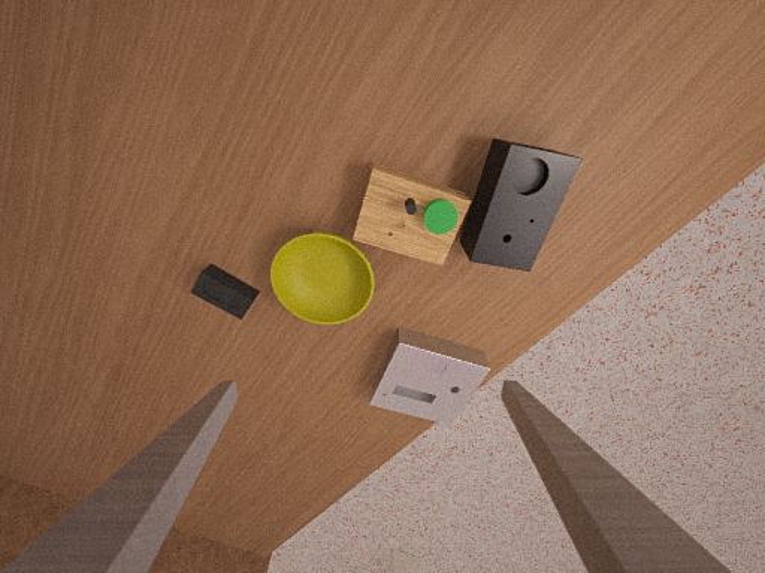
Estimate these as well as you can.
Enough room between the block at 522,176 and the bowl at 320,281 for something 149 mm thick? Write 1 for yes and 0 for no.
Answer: 0
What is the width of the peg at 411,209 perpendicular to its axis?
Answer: ~11 mm
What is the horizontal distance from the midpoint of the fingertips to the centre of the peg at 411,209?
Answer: ~28 mm
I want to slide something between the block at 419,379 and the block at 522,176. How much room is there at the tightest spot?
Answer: ~143 mm
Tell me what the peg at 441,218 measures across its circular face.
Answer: ~34 mm
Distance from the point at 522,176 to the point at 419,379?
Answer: ~289 mm
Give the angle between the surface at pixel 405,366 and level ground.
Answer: ~0°
